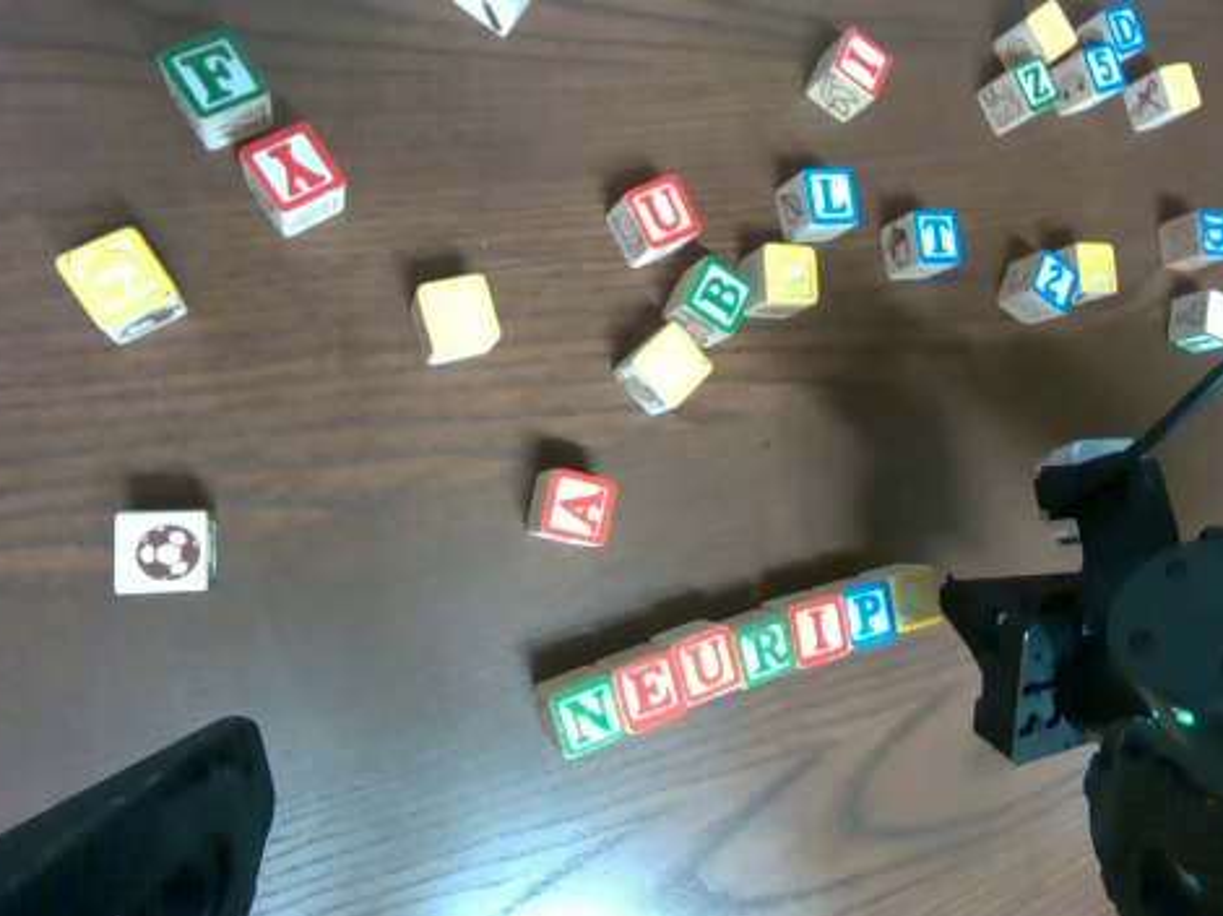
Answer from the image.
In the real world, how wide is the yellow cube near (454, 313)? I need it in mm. 33 mm
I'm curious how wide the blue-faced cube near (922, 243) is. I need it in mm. 45 mm
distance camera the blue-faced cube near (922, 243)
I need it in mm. 460 mm
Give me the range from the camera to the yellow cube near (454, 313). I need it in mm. 362 mm
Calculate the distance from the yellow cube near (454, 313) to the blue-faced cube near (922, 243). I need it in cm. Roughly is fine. 26 cm
